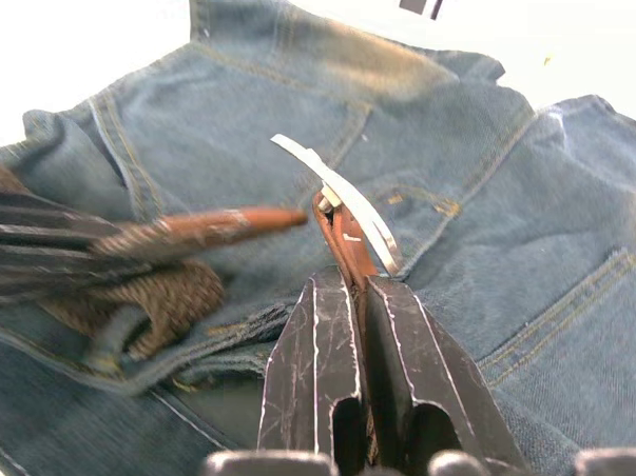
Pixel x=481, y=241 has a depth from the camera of 0.208m.
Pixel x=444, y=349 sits 0.068m from the camera.
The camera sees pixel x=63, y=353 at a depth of 0.135m.
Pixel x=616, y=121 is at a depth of 0.354m.
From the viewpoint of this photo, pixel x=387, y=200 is 0.221m away.
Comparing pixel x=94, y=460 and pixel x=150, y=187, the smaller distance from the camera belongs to pixel x=94, y=460.
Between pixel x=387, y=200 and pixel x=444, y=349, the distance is 0.159m.
